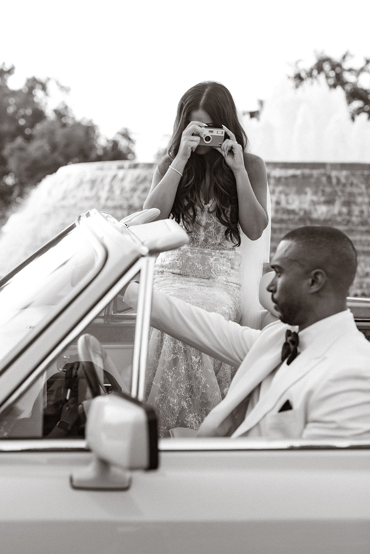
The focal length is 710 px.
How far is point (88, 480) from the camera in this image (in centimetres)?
141

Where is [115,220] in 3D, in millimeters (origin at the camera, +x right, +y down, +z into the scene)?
(-213, -175, 2182)

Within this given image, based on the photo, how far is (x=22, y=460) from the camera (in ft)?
4.81

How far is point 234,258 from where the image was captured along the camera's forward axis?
350 cm

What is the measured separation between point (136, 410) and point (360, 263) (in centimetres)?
1727

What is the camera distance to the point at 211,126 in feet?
10.6

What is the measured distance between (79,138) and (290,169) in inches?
846

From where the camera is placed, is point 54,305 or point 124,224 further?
point 124,224

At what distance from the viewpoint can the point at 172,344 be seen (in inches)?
120

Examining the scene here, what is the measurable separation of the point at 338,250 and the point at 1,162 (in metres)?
39.9

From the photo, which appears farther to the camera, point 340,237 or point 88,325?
point 340,237

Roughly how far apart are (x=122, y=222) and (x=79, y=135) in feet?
120

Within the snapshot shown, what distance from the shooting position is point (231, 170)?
335cm

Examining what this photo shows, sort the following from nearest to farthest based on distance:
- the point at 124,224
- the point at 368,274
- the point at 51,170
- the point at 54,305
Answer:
1. the point at 54,305
2. the point at 124,224
3. the point at 368,274
4. the point at 51,170

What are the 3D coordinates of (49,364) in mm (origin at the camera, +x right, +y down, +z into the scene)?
(-290, 186, 1513)

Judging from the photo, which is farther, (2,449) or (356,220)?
(356,220)

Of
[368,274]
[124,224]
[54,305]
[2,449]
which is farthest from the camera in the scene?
[368,274]

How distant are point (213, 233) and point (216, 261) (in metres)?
0.16

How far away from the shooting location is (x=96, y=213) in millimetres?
2326

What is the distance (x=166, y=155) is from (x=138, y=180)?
16187mm

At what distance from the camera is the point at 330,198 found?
61.3 ft

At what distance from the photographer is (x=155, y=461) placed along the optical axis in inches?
48.5

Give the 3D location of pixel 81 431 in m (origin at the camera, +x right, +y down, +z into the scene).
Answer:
(-0.24, 0.36, 1.67)
